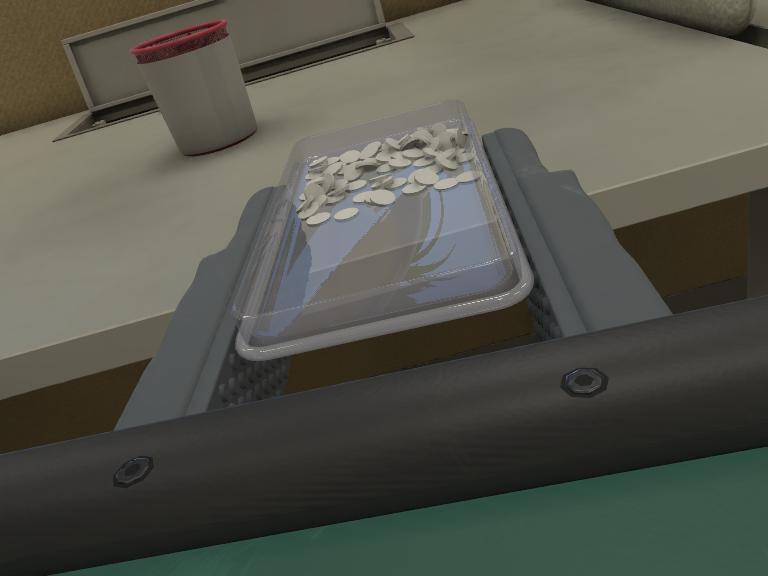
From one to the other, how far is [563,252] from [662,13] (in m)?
0.585

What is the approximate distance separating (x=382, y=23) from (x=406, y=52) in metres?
0.195

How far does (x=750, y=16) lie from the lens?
0.492m

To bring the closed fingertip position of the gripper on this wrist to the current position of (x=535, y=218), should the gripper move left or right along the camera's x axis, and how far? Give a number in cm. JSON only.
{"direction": "right", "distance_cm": 2.6}

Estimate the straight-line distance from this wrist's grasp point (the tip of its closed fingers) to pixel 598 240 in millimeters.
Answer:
81

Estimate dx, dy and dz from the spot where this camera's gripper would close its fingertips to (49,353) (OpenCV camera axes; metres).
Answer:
(-0.180, 0.059, 0.167)

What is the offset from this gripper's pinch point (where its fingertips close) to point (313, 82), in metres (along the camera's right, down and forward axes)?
(-0.083, -0.209, 0.570)

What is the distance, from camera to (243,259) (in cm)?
14.4

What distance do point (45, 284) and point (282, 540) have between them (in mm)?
420

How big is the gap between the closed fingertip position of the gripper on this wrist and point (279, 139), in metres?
0.421

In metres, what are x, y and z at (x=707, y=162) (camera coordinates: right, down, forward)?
(0.164, -0.064, 0.336)

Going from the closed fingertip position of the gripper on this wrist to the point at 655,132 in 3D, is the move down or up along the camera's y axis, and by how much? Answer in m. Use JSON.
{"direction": "up", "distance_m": 0.065}

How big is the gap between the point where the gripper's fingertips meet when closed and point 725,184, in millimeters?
238

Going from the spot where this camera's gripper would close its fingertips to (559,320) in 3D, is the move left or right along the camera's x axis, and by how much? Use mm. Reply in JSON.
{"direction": "right", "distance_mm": 23}

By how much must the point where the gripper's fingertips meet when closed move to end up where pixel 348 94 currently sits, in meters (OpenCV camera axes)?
(-0.038, -0.168, 0.476)

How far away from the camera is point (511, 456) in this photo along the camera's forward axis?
0.062 metres

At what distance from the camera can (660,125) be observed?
39.0 centimetres

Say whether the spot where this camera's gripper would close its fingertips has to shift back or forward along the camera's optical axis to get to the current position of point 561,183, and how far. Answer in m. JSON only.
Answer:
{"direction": "back", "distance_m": 0.049}

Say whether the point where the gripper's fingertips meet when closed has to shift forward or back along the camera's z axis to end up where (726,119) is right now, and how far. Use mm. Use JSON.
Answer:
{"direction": "forward", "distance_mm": 189}

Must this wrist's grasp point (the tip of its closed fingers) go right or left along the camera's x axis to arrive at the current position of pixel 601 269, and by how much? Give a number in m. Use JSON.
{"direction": "right", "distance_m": 0.032}
